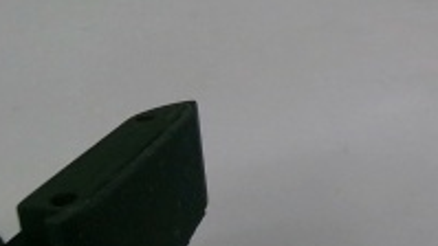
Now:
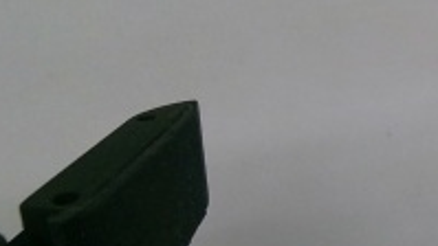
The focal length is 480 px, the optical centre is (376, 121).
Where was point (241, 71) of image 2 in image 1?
[197, 94]
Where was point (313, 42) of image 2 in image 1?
[270, 63]
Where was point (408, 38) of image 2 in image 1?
[365, 55]
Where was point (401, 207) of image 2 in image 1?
[360, 223]
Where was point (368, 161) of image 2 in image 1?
[326, 178]
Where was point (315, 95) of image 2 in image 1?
[273, 115]
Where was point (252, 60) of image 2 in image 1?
[208, 83]
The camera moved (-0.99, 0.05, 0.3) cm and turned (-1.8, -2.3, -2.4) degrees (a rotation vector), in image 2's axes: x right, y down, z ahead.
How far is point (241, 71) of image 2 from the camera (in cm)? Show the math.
In image 1: (197, 94)
Lens distortion: small
With the camera's turn undone = (197, 94) rotated by (1.8, 2.3, 2.4) degrees = (220, 72)
Disparity in x = 220 - 241 = -21 px
Pixels from centre = 220 - 376 = -156 px
Depth = (focal length * move right - pixels from centre * move ahead) / disparity = (480 * (-0.99) - (-156) * 0.3) / (-21) = (-475.2 - (-46.8)) / (-21) = -428.4 / (-21) = 20.4 cm
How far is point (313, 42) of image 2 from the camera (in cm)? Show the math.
In image 1: (270, 63)
Lens distortion: small
With the camera's turn undone = (270, 63) rotated by (1.8, 2.3, 2.4) degrees = (292, 44)
Disparity in x = 292 - 313 = -21 px
Pixels from centre = 292 - 376 = -84 px
Depth = (focal length * move right - pixels from centre * move ahead) / disparity = (480 * (-0.99) - (-84) * 0.3) / (-21) = (-475.2 - (-25.2)) / (-21) = -450 / (-21) = 21.4 cm
